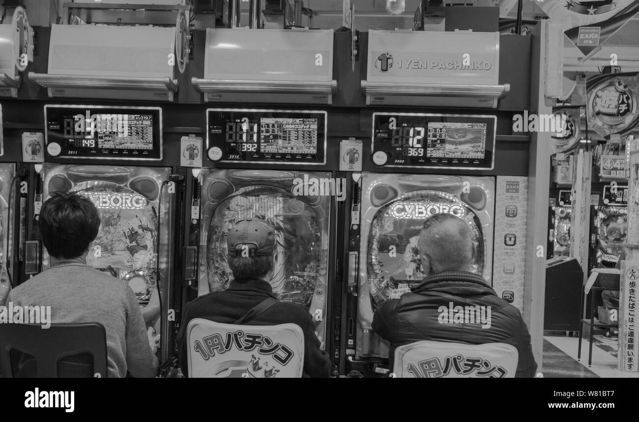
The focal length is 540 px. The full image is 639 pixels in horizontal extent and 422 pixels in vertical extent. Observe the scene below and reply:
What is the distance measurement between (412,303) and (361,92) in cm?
186

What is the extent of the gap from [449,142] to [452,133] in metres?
0.06

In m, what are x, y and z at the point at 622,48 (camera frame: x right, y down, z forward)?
(4.47, -2.39, 7.99)

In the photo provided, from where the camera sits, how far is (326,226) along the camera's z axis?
3488mm

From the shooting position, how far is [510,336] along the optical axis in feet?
6.94

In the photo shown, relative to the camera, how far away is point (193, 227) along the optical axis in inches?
139

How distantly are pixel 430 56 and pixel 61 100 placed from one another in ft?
8.28

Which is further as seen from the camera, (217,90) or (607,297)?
(607,297)

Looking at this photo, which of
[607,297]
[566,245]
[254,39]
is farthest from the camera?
[566,245]

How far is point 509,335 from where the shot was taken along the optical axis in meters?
2.11

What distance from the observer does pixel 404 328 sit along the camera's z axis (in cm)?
215

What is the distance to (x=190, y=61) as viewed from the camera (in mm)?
3641

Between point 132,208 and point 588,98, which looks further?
point 588,98

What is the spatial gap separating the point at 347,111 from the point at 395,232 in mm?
903

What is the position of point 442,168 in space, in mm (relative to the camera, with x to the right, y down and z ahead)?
(797, -278, 3516)

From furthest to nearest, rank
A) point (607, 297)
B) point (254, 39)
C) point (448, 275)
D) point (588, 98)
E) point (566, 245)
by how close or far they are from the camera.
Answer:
point (566, 245)
point (607, 297)
point (588, 98)
point (254, 39)
point (448, 275)

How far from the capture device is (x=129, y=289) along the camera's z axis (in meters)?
2.20

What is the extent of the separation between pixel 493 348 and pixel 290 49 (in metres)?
2.28

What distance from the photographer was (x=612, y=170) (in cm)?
909

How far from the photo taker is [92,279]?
6.92ft

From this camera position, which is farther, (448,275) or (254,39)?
(254,39)

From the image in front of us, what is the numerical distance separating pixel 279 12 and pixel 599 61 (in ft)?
22.4

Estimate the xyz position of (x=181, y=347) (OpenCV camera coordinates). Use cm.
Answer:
(-58, 57, 225)
